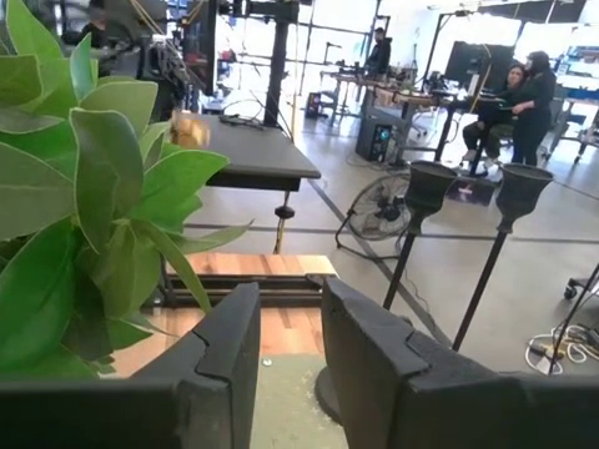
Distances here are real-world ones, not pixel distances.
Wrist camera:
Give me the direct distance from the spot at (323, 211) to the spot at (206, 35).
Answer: 252.9 cm
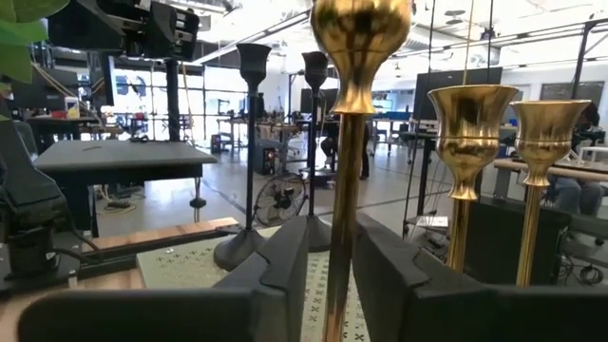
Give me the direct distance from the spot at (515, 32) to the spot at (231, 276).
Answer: 603.7 cm
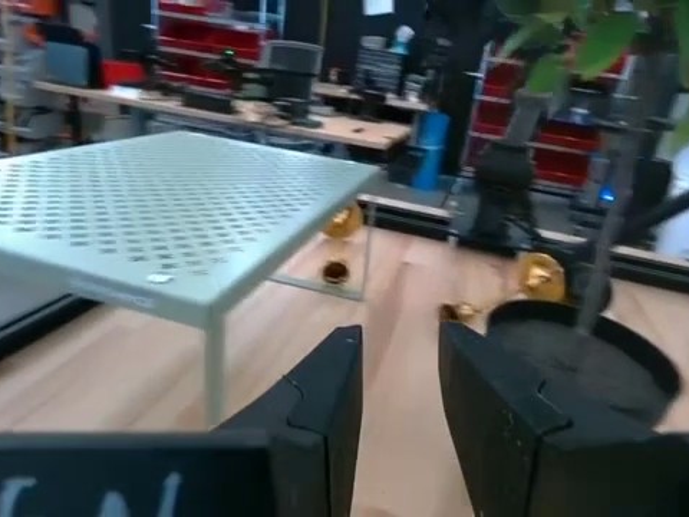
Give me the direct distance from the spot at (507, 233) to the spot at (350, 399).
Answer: 69.1 cm
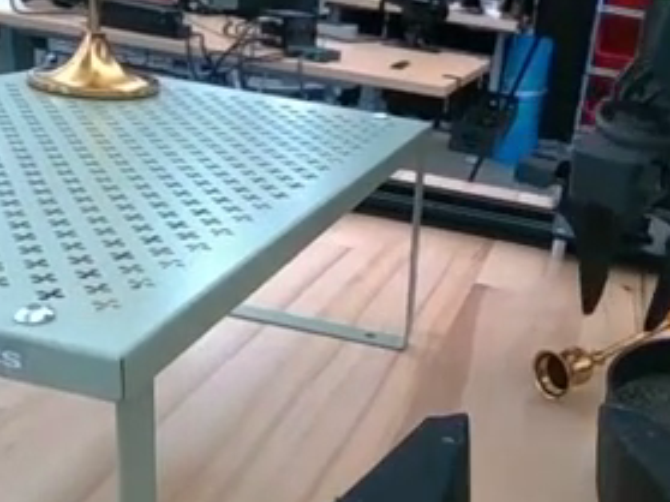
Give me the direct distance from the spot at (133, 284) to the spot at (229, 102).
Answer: 26.2 cm
